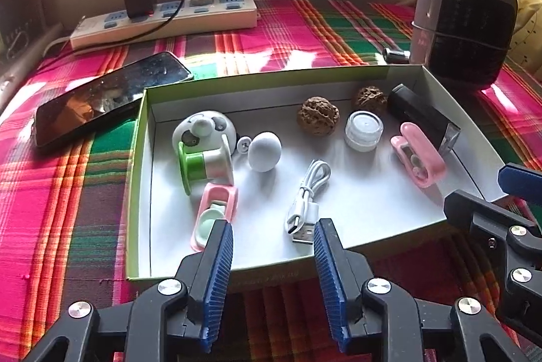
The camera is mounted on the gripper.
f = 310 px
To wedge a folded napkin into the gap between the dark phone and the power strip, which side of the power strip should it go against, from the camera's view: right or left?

left

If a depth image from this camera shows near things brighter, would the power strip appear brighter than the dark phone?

no

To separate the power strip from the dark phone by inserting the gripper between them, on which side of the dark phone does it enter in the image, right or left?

right

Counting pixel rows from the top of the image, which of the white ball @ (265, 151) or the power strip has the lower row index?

the power strip

